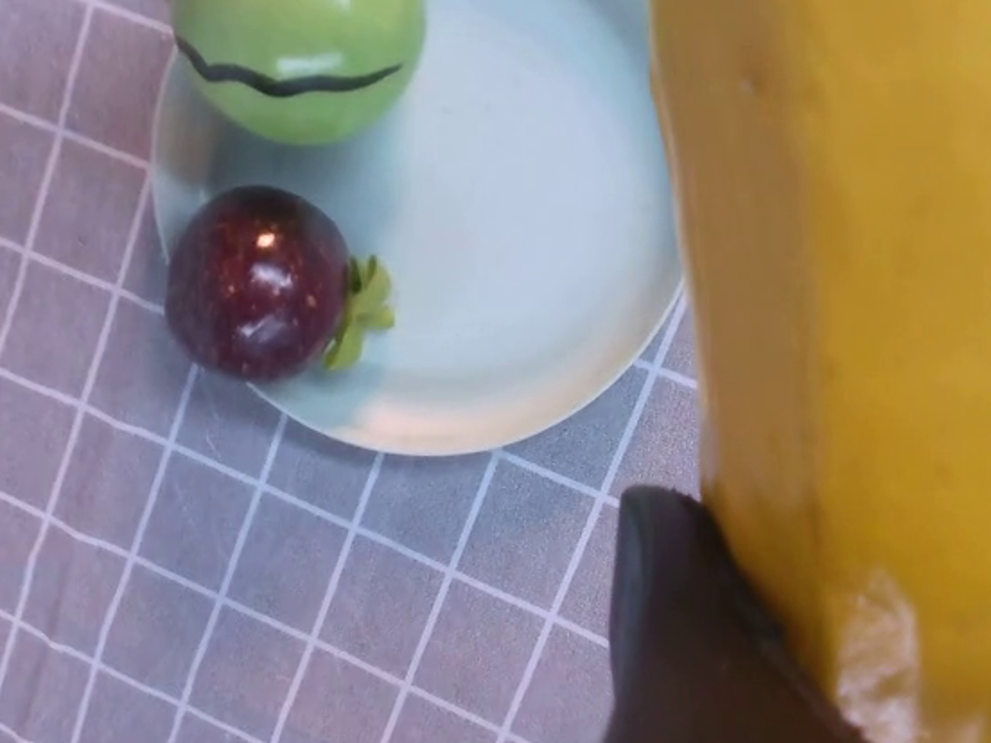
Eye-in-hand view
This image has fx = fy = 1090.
What's the actual width across the small dark purple fruit?
Answer:
2.2 in.
What's the camera depth reading for the banana?
Answer:
3.2 in.
What depth does the camera see the small dark purple fruit at?
Answer:
12.9 in.
